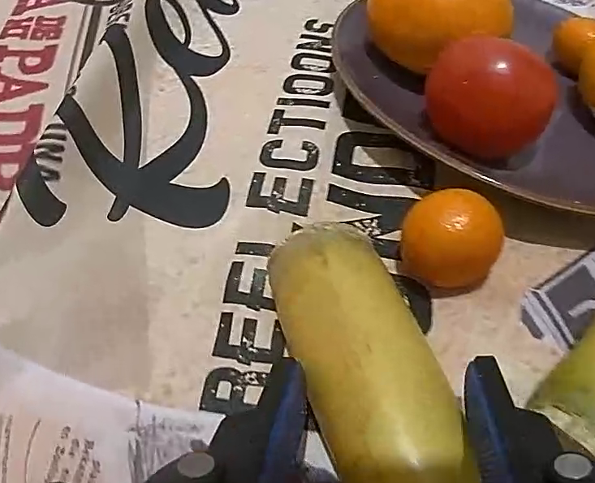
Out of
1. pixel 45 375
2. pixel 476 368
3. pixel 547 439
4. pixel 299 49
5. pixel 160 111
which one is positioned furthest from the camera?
pixel 299 49

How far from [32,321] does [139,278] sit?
41 millimetres

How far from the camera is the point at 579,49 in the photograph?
8.62 inches

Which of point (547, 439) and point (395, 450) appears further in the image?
point (395, 450)

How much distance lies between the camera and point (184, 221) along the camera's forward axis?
7.06 inches

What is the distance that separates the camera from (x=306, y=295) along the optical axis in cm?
13.9

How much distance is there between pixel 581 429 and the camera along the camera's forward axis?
0.351ft

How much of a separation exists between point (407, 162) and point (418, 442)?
12.0cm

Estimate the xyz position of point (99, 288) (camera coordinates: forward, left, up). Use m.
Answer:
(0.163, 0.069, -0.016)

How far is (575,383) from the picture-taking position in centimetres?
11.7

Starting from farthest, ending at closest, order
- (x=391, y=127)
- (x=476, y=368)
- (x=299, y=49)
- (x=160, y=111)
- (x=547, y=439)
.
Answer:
1. (x=299, y=49)
2. (x=160, y=111)
3. (x=391, y=127)
4. (x=476, y=368)
5. (x=547, y=439)

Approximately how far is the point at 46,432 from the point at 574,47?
28.8 centimetres

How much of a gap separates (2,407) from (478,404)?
0.136 m

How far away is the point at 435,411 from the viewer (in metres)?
0.110

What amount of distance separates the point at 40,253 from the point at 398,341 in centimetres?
12.4

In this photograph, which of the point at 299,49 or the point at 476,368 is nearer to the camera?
the point at 476,368

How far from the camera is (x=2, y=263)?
15.1 centimetres

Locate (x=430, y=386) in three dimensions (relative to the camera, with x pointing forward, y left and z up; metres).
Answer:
(0.115, -0.032, -0.036)

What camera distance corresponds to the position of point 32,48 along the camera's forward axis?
230 mm

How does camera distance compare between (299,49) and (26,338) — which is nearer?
(26,338)

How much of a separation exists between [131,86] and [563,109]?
205 millimetres

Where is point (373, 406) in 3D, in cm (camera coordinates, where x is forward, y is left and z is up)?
(11.3, -1.7, -3.9)

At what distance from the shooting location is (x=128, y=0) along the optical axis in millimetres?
225
